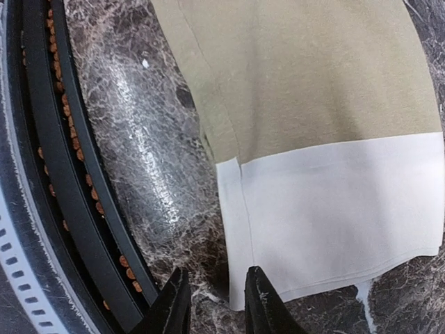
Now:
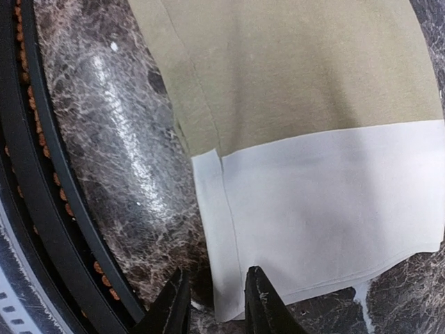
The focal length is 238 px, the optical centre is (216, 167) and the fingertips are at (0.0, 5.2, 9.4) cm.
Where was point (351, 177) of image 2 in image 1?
[355, 184]
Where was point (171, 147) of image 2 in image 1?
[196, 155]
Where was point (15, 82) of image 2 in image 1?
[50, 90]
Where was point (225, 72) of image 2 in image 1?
[245, 91]
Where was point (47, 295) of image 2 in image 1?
[72, 287]
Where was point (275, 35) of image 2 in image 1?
[288, 57]
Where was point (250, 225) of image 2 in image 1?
[264, 225]
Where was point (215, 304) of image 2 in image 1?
[230, 296]
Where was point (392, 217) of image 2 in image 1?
[393, 221]
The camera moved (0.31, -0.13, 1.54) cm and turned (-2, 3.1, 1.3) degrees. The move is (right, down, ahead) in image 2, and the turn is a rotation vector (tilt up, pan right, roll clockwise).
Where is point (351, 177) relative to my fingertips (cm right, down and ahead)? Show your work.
Match in image 1: (355, 184)
Lens distortion: too large to triangulate
Estimated depth ≈ 9.9 cm
Right of the camera ≈ 6.3 cm
Down from the camera ≈ 0.5 cm
From the fingertips = (right, down, depth) - fingertips = (6.3, 0.5, 9.9) - (0.0, 5.2, 9.4) = (6.3, -4.7, 0.5) cm
Between the fingers? no
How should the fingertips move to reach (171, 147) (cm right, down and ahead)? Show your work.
Match in image 1: (196, 155)
Lens distortion: small
With the camera's turn undone = (196, 155) rotated by (2, -3.1, -1.3) degrees = (183, 147)
Shift in x = 183 - 171 = 12 px
Pixels from centre = 183 - 216 = -33 px
Depth = (focal length × move right - pixels from centre × move ahead) / shift = (238 × 0.31 - (-33) × 1.54) / 12 = (73.78 - (-50.82)) / 12 = 124.6 / 12 = 10.4 cm
Right of the camera = (x - centre x) × depth / focal length = (171 - 216) × 10.4 / 238 = -2.0 cm
Down from the camera = (y - centre y) × depth / focal length = (147 - 167) × 10.4 / 238 = -0.9 cm
From the fingertips = (right, down, depth) - fingertips = (-2.0, -0.9, 10.4) - (0.0, 5.2, 9.4) = (-2.0, -6.1, 1.0) cm
Between the fingers? no
